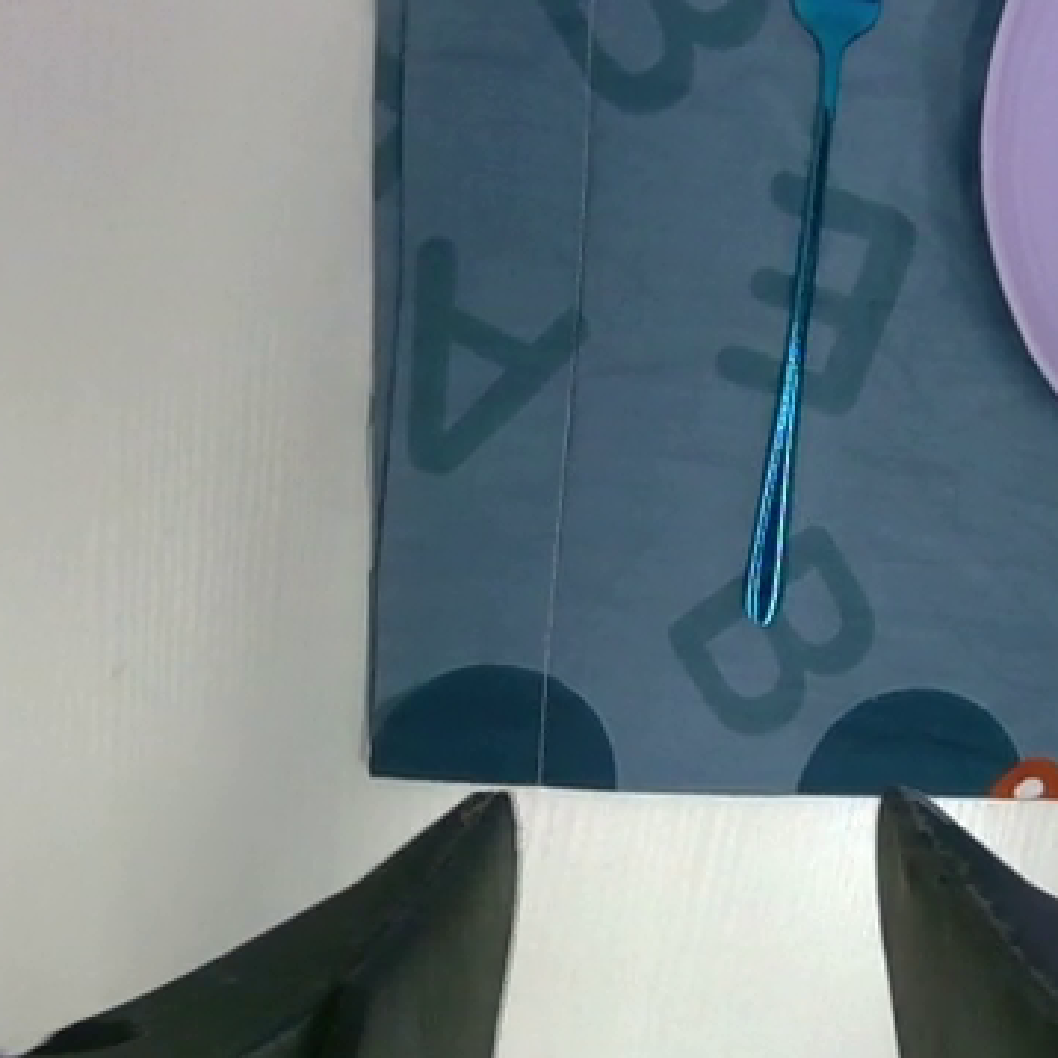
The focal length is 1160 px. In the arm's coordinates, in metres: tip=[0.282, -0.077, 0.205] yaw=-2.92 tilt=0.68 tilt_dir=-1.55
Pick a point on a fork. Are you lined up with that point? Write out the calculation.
Fork: at (852, 13)
Spot straight below the gripper: (599, 596)
Error right in the image ≈ 0.069 m
Error up in the image ≈ 0.153 m
Image right, in the arm's axes = (cos(yaw), sin(yaw)) = (cos(-2.92), sin(-2.92)) = (-0.976, -0.220)
Image up, in the arm's axes = (-sin(yaw), cos(yaw)) = (0.220, -0.976)
Move = error right * image right + error up * image up = 0.069 * (-0.976, -0.220) + 0.153 * (0.220, -0.976) = (-0.034, -0.165) m
Target = tip + move = (0.282, -0.077) + (-0.034, -0.165) = (0.248, -0.242) m
Length of the move = sqrt((-0.034)^2 + (-0.165)^2) = 0.168 m
Lined up (within 0.02 m)? 0.168 >= 0.02, so no
